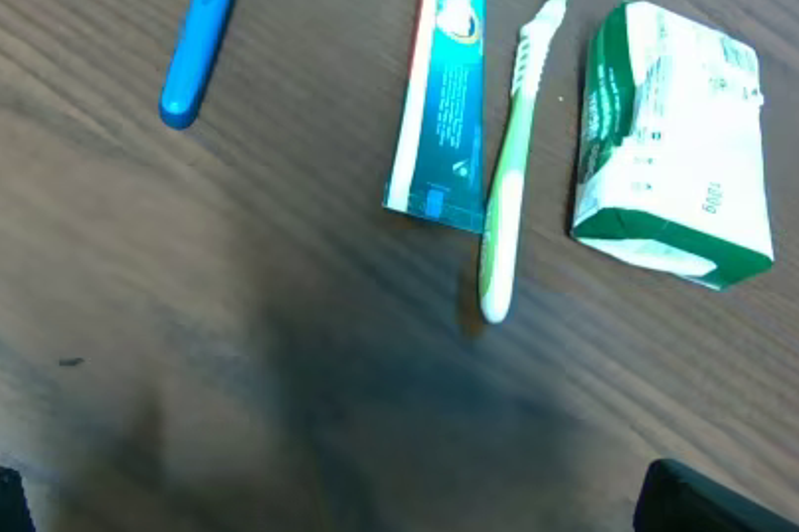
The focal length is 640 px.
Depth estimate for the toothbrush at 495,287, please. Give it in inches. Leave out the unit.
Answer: 7.4
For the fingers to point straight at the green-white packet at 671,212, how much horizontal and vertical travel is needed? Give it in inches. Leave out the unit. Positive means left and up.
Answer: -4.0, 0.2
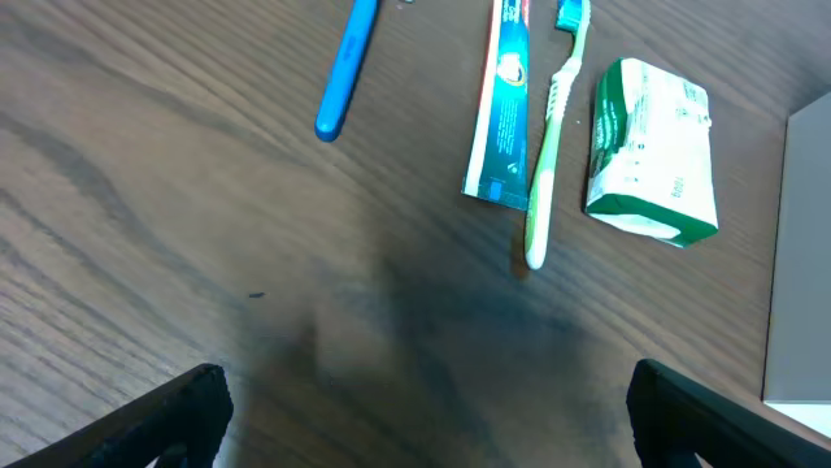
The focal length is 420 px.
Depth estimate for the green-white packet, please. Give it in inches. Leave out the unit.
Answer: 7.4
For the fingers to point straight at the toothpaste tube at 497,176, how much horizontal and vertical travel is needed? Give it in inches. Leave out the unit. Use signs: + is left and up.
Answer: -1.5, 0.4
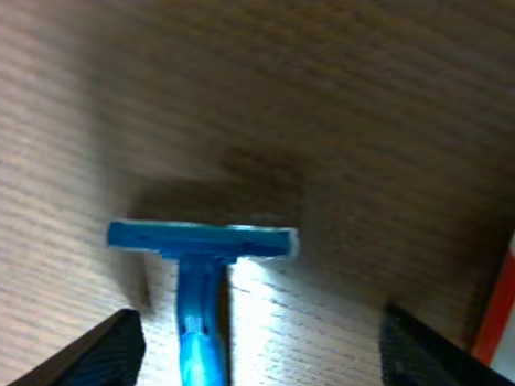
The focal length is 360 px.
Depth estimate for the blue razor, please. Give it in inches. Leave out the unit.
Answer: 3.2
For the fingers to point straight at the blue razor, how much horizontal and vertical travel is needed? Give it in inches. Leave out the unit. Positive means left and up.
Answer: 0.4, 1.1
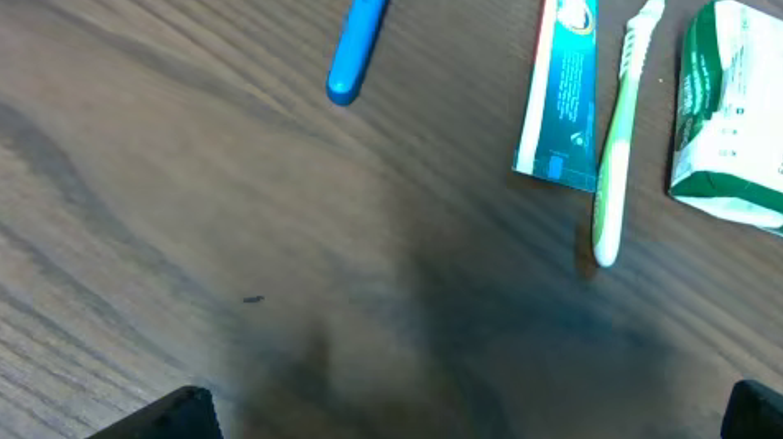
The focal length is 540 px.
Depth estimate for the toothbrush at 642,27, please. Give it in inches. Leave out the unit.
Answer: 9.1
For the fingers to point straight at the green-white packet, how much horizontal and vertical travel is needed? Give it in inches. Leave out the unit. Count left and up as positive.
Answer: -4.1, 0.6
